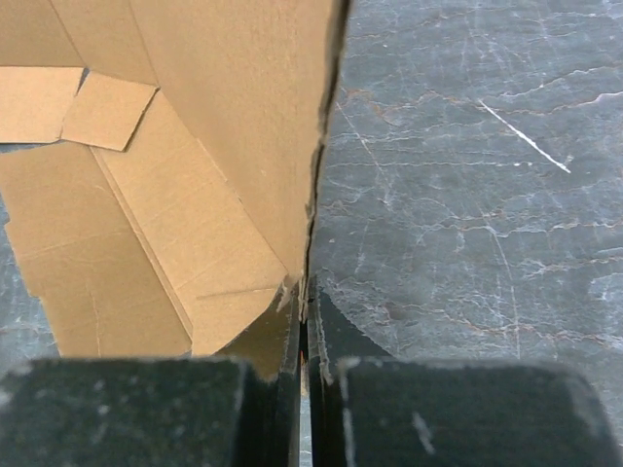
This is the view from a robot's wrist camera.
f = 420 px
Let me know whether point (428, 331) is farther from the camera than 30 cm. Write 1 for yes and 0 for no.
0
Please determine how far apart point (428, 331) and point (338, 332) are. Measure in cm. No need to be exact. Answer in a sentence.
I'd say 13 cm.
From the camera, how far is point (444, 205)? Measure in cm. No need to be exact. Tell me briefly.
Around 24 cm.
Give me the range from the camera to point (575, 233). Measure in cm. No need to be exact. Tell me briefly.
Somewhere near 22 cm.
